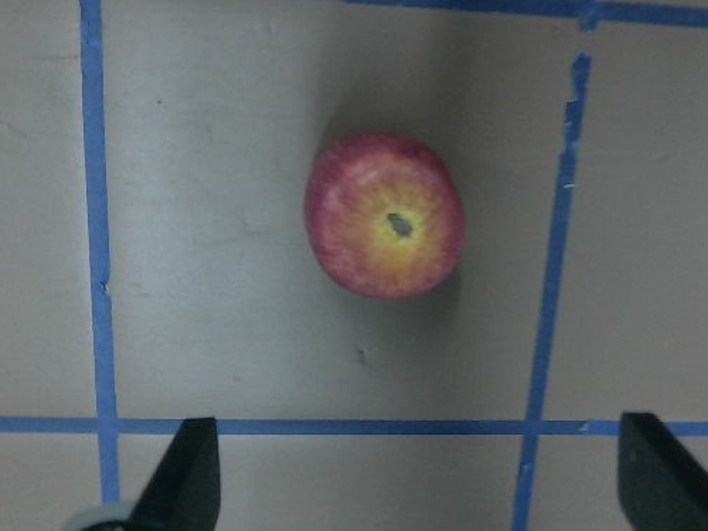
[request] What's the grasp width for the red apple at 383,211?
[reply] approximately 69 millimetres
